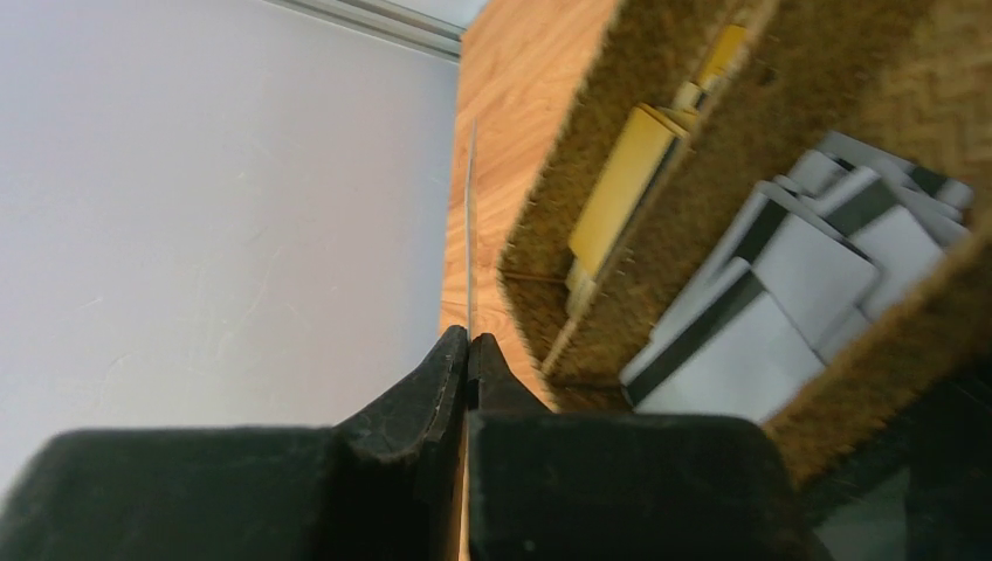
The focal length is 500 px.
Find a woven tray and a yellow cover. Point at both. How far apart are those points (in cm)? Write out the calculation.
Woven tray: pixel (869, 69), depth ≈ 17.2 cm
Yellow cover: pixel (649, 133), depth ≈ 24.3 cm
Gap in the image plane ≈ 5.4 cm
Depth gap = 24.3 - 17.2 = 7.1 cm
Straight-line distance = sqrt(gap in the image plane^2 + depth gap^2) = sqrt(5.4^2 + 7.1^2) = 8.9 cm
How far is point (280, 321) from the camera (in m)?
0.522
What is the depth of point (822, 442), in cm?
14.9
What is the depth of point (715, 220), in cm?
20.0
